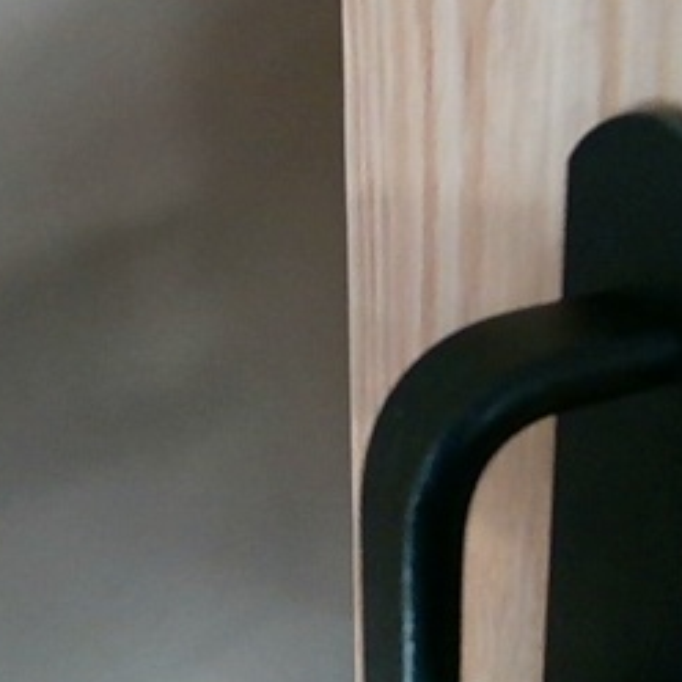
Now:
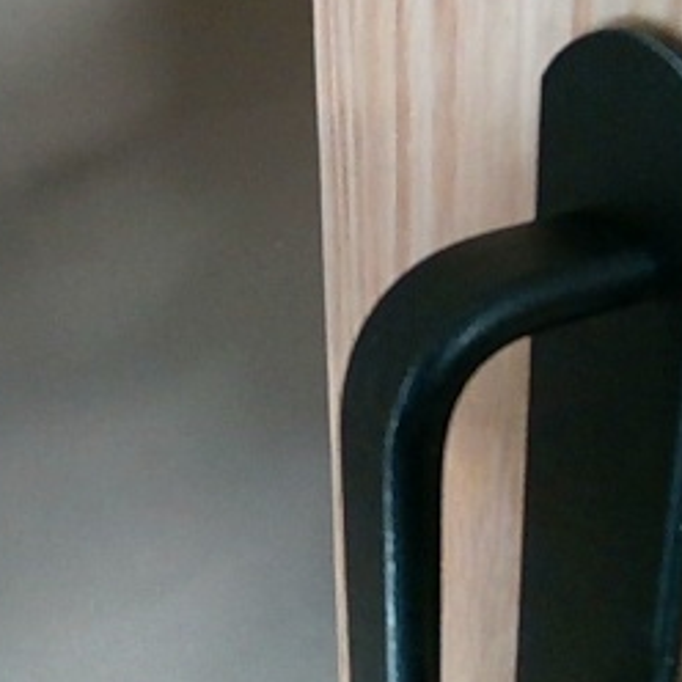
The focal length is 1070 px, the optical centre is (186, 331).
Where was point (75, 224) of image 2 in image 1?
out of view
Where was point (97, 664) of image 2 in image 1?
out of view
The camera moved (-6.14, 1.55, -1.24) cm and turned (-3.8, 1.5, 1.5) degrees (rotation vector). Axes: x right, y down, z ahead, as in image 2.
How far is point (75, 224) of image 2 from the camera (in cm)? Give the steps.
Same point in image 1: out of view, so can't triangulate
Depth by eye ~ 35.5 cm
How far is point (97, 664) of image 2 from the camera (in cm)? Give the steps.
Same point in image 1: out of view, so can't triangulate
Depth by eye ~ 43.4 cm
